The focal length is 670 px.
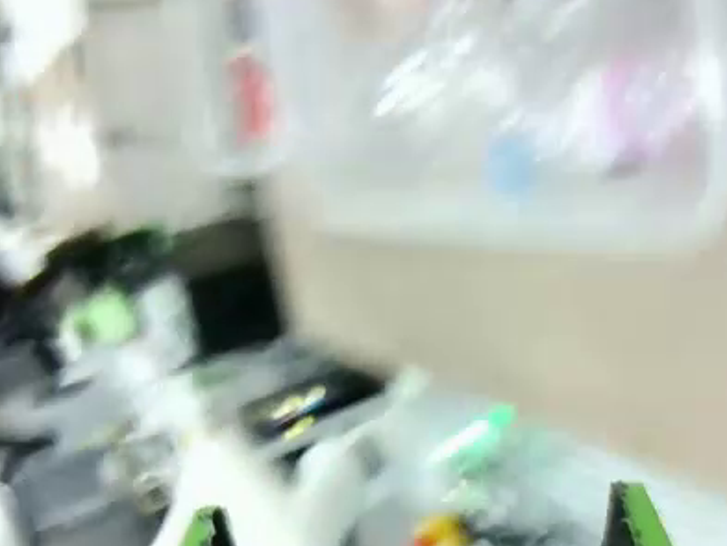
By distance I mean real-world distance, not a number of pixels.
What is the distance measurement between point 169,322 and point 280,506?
50.26 inches

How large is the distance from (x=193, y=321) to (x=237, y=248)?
308mm

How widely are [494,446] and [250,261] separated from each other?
124.2 centimetres

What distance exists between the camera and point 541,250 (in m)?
0.59

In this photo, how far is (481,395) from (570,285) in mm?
198

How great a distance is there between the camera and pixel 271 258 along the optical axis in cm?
205.6

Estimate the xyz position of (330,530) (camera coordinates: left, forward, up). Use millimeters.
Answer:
(44, 794, -319)

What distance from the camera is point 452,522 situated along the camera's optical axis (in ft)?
3.37

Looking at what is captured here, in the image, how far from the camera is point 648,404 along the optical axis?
0.53m

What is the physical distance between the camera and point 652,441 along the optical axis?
1.747ft

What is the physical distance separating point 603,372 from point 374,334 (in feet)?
1.18

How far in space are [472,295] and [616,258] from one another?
0.19 meters

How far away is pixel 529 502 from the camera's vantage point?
0.90 m

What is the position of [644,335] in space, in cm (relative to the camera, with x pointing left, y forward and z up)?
(-23.0, 51.6, -4.8)

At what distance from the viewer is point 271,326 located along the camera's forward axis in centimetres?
209.0

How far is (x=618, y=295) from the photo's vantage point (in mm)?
528

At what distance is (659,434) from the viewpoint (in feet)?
1.72

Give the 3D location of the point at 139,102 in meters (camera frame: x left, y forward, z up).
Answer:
(0.853, 2.429, 0.663)
